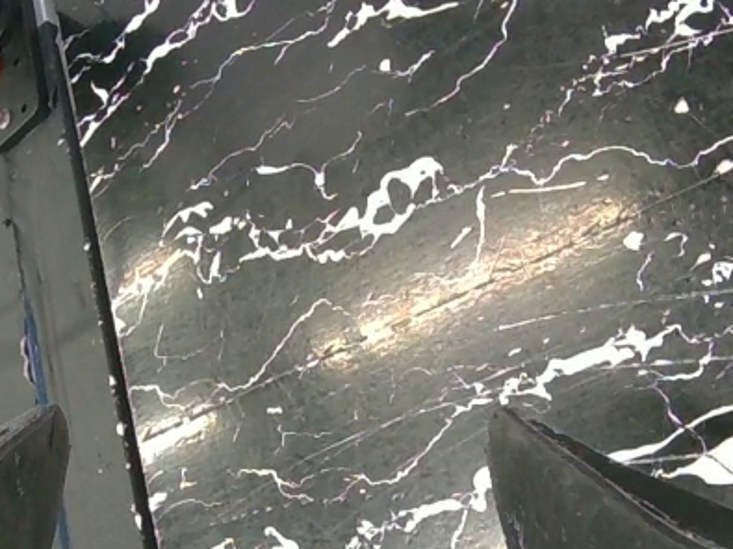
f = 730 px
### What depth does the camera see the spot at (416, 377) at?
[A] 10.5 centimeters
[B] 17.7 centimeters
[C] 6.2 centimeters
[D] 29.8 centimeters
D

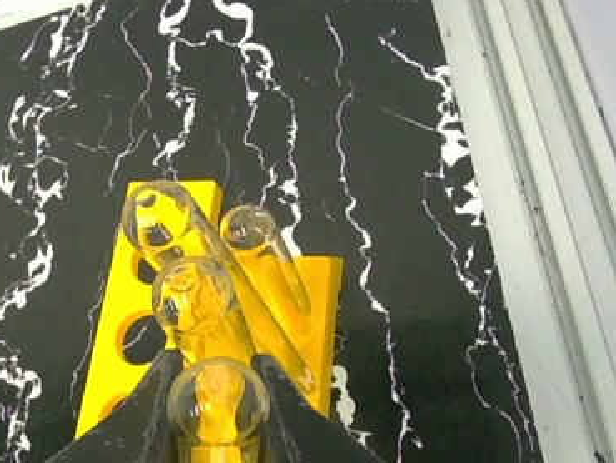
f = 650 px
### What depth does the camera see the spot at (438, 245) at?
[A] 21.1 centimeters
[B] 33.0 centimeters
B

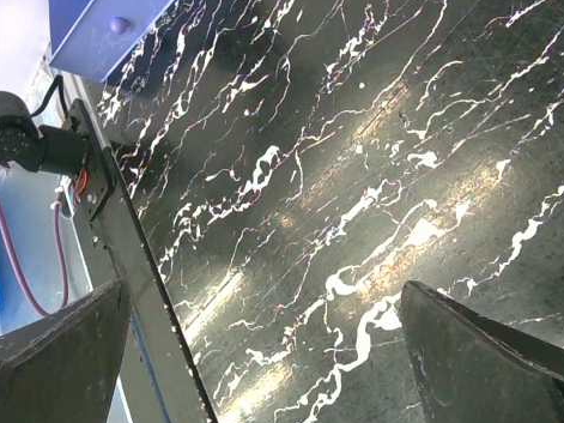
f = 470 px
### What depth does the camera see the spot at (368, 189) at?
[A] 22.3 centimeters
[B] 33.9 centimeters
[C] 51.4 centimeters
B

